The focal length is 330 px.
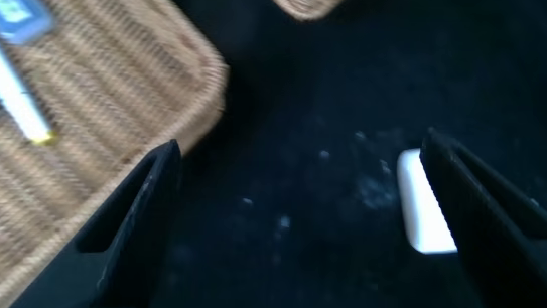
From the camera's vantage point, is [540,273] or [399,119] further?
[399,119]

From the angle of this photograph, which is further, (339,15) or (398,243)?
(339,15)

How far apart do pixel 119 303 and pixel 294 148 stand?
0.703 feet

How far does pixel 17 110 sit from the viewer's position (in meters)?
0.22

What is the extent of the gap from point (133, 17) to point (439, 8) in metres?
0.28

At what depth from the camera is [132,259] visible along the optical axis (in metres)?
0.08

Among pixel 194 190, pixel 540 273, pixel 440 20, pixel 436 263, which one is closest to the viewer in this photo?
pixel 540 273

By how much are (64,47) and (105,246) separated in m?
0.23

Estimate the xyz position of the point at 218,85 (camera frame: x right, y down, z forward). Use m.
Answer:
(-0.034, -0.043, 0.203)

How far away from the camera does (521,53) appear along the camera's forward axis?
0.32 meters

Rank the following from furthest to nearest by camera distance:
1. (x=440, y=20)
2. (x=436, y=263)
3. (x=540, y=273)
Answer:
(x=440, y=20) → (x=436, y=263) → (x=540, y=273)

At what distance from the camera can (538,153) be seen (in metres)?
0.31

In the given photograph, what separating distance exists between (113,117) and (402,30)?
26.6 centimetres

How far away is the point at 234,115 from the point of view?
0.27 m

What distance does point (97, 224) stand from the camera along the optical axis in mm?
79

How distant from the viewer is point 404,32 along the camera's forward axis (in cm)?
30.6

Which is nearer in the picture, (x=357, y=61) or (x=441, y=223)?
(x=441, y=223)

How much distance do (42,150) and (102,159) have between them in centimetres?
4.2

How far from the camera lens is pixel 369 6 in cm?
30.4

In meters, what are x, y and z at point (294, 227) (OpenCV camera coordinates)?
(0.017, 0.061, 0.267)

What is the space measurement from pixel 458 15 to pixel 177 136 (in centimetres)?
29.5

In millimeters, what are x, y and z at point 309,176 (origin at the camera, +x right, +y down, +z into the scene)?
(31, 19, 274)

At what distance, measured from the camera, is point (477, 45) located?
316 millimetres
